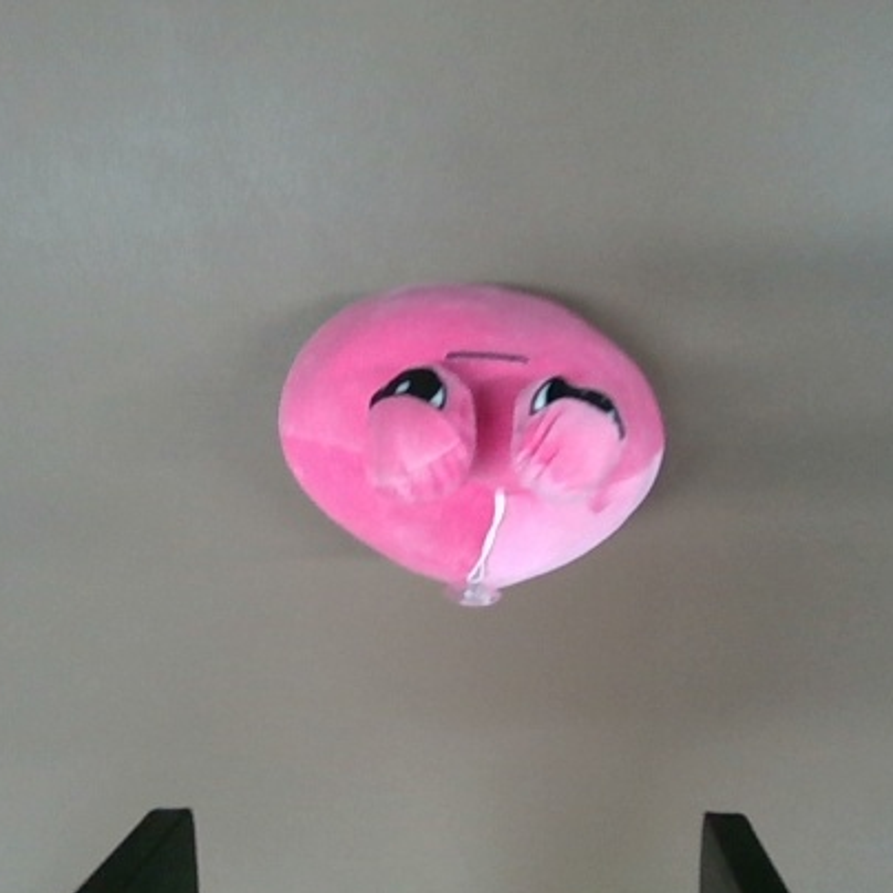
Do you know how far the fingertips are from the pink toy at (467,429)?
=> I'd put it at 7.7 in.
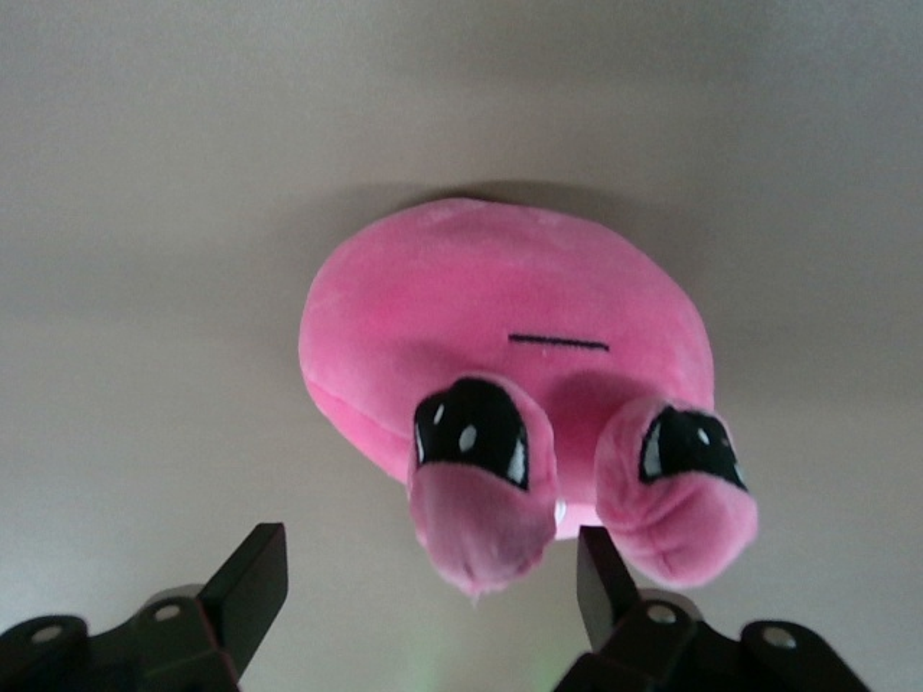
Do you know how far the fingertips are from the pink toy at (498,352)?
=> I'd put it at 2.8 in.
